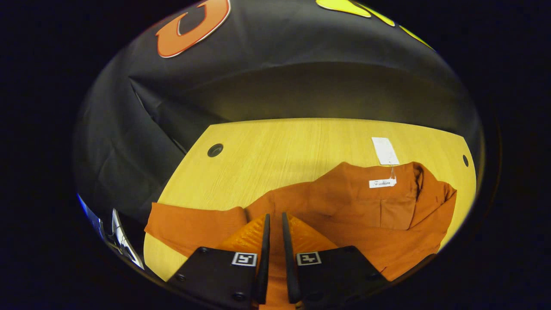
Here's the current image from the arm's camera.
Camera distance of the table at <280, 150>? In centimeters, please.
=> 30.8 cm
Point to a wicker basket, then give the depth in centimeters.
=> not found
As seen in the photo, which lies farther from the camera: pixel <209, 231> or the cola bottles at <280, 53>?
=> no cola bottles in this image
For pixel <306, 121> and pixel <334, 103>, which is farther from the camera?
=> pixel <306, 121>
